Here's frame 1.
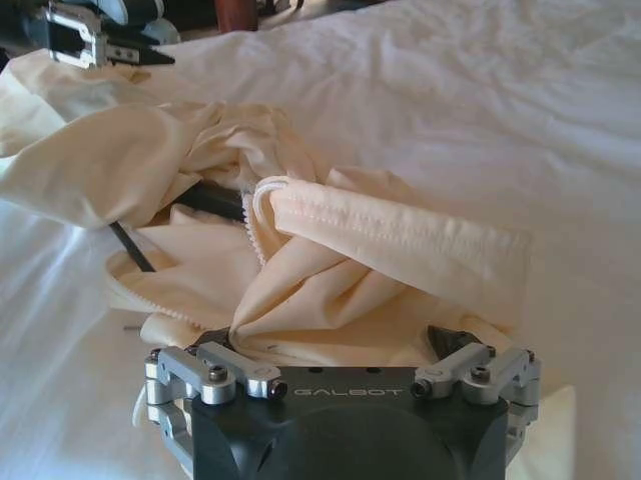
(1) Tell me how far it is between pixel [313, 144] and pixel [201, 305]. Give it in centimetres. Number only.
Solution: 25.0
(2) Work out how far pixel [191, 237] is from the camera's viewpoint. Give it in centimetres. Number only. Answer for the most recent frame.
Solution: 30.7
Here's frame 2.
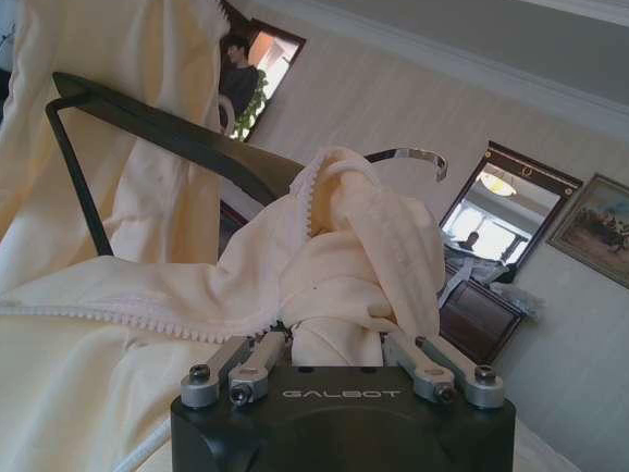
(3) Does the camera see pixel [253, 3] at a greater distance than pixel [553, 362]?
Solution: Yes.
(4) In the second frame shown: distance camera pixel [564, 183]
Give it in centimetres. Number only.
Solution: 319.3
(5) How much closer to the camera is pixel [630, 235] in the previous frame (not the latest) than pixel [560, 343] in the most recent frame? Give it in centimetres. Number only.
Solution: 274.9
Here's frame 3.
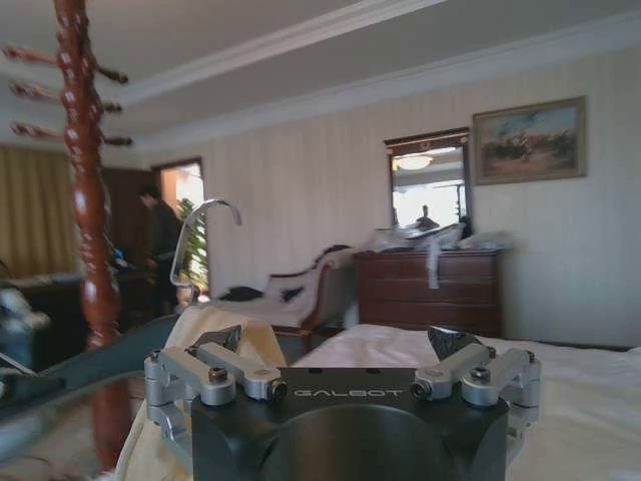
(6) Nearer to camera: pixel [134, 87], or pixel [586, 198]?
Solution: pixel [586, 198]
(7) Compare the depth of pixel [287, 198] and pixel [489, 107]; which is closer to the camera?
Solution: pixel [489, 107]
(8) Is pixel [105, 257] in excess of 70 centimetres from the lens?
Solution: Yes.
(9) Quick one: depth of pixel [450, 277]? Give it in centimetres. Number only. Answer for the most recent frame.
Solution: 303.9
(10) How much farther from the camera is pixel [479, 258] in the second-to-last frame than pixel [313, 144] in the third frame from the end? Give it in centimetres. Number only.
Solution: 259.7
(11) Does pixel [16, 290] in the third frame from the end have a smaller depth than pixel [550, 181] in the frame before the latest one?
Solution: Yes.
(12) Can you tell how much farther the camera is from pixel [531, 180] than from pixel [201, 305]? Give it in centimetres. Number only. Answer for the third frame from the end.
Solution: 13.2
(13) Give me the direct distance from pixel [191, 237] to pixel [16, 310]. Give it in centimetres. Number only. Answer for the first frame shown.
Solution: 13.9
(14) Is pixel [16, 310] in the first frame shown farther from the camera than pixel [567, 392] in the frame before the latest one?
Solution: No.
